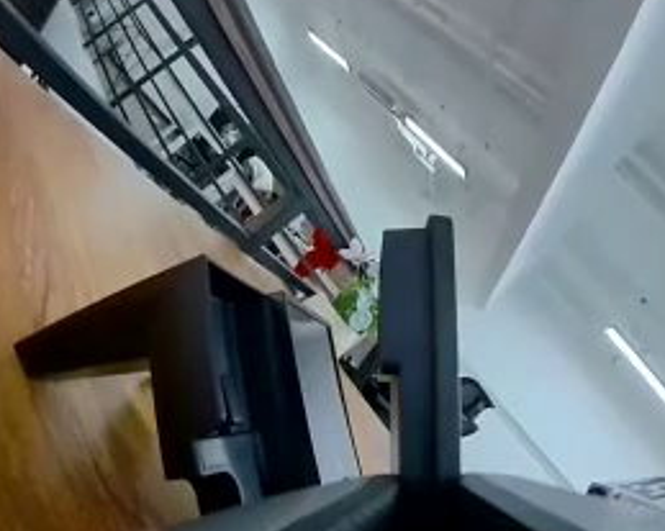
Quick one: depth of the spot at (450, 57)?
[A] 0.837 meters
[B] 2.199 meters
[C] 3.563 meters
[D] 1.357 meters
[C] 3.563 meters

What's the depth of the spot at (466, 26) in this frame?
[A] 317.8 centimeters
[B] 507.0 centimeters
[A] 317.8 centimeters

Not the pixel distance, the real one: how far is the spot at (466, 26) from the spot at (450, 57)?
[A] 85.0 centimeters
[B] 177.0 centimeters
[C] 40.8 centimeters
[C] 40.8 centimeters

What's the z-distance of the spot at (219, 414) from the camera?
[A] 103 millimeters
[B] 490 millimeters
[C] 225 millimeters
[A] 103 millimeters

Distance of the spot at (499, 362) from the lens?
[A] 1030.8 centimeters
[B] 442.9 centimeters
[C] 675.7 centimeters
[B] 442.9 centimeters

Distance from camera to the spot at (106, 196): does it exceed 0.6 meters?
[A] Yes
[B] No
[B] No

